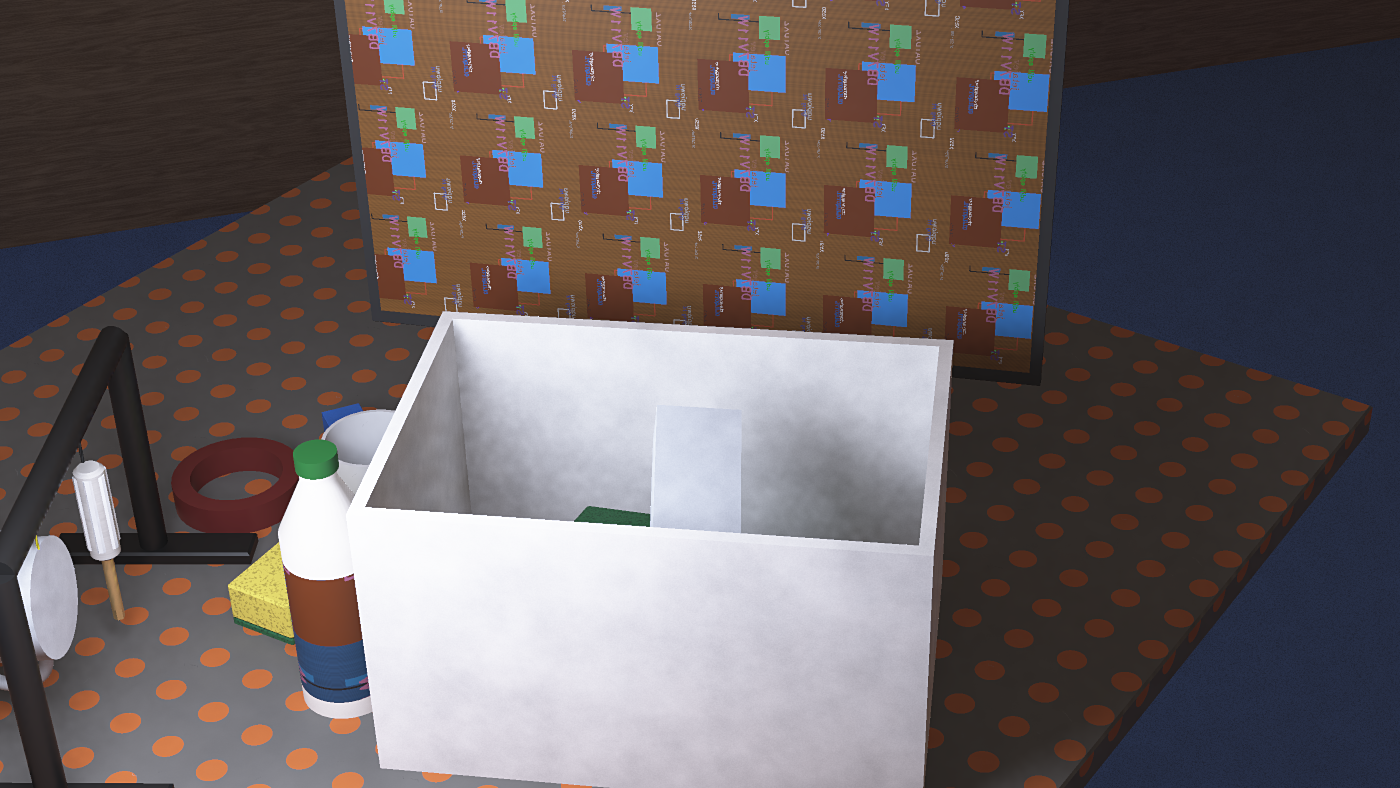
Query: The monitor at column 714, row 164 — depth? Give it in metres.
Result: about 1.65 metres
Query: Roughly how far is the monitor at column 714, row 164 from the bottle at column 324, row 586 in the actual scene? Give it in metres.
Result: about 0.43 metres
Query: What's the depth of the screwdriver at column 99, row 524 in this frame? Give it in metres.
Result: about 1.58 metres
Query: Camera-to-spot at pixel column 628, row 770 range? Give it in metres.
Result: about 1.50 metres
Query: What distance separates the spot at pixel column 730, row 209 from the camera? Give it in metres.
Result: about 1.66 metres
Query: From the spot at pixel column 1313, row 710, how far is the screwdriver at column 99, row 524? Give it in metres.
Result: about 1.82 metres
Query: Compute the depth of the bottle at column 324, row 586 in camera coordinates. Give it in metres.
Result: about 1.51 metres
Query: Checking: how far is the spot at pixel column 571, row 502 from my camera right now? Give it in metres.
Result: about 1.70 metres
